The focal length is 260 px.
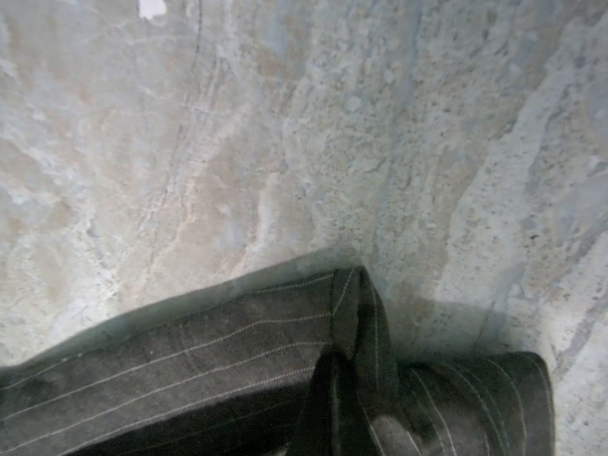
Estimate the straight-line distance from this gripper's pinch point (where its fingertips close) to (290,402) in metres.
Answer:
0.02

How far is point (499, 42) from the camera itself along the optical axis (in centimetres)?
6.4

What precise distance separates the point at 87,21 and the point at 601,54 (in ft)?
0.48

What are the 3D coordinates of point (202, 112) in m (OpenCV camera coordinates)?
(-0.032, -0.034, 0.084)

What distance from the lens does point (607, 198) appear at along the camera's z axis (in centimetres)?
6.7

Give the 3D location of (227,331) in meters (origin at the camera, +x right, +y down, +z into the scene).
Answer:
(-0.027, 0.035, 0.096)

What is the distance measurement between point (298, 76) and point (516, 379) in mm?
108

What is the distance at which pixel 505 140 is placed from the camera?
0.07 m

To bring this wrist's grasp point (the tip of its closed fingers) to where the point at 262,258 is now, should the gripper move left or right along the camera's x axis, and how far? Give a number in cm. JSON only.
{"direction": "left", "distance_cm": 2.3}

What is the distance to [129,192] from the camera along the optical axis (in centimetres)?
9.6

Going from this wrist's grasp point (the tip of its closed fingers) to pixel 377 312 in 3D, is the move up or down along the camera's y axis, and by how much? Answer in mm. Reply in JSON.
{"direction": "up", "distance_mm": 24}

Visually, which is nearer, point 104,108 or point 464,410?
point 464,410

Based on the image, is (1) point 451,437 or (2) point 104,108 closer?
(1) point 451,437

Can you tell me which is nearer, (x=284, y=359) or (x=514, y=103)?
(x=514, y=103)

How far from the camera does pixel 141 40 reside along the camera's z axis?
0.08 metres

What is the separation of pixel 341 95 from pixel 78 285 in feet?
0.40

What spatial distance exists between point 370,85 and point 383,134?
1.4cm

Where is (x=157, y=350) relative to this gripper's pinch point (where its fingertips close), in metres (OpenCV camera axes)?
(-0.063, -0.006, 0.008)

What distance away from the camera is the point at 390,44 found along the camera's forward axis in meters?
0.07

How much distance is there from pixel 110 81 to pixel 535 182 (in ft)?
0.45

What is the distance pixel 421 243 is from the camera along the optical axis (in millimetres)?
81

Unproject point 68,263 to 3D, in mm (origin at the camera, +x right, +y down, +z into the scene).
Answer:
(-90, 13, 109)

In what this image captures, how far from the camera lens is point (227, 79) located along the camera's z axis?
3.16 inches

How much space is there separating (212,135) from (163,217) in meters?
0.03

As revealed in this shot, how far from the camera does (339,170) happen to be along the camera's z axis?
0.264 feet
